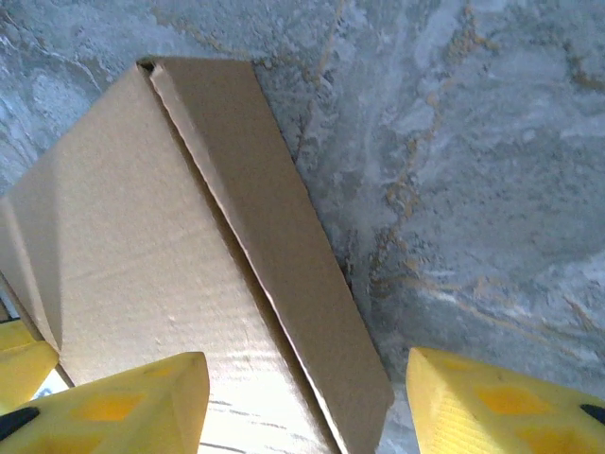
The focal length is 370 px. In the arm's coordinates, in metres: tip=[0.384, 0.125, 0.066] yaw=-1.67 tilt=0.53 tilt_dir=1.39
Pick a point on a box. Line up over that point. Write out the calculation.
Box: at (163, 235)
Going straight down, the gripper lands at: (377, 275)
Gap right in the image ≈ -0.058 m
Gap up in the image ≈ 0.021 m
Image right, in the arm's axes = (cos(yaw), sin(yaw)) = (cos(-1.67), sin(-1.67)) = (-0.099, -0.995)
Image up, in the arm's axes = (-sin(yaw), cos(yaw)) = (0.995, -0.099)
Move = gap right × image right + gap up × image up = -0.058 × (-0.099, -0.995) + 0.021 × (0.995, -0.099) = (0.027, 0.056) m
New position = tip + move = (0.384, 0.125) + (0.027, 0.056) = (0.411, 0.181) m
Distance to move = √(0.027² + 0.056²) = 0.062 m
Lined up before moving (within 0.02 m)? 0.062 ≥ 0.02, so no
